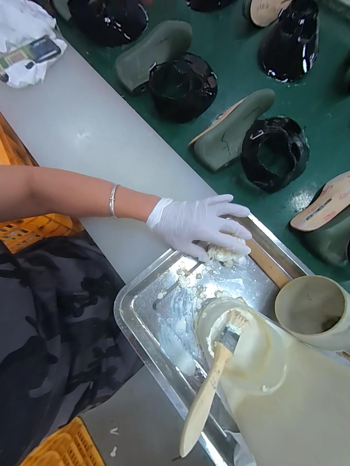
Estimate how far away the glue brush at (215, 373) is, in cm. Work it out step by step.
Edge pixels: (238, 312), (180, 456)
Physical size across the line of sight ≈ 18.3 cm
Size in the image = sqrt((238 - 180)^2 + (456 - 312)^2) = 155 px
Focal length ≈ 160 px
Distance from the camera = focal length * physical size / size in the image = 160 * 18.3 / 155 = 18.9 cm
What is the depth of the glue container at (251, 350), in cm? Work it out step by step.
Edge pixels: (203, 307), (281, 385)
Physical size across the line of sight ≈ 15.8 cm
Size in the image = sqrt((281 - 203)^2 + (385 - 307)^2) = 110 px
Distance from the camera = focal length * physical size / size in the image = 160 * 15.8 / 110 = 23.0 cm
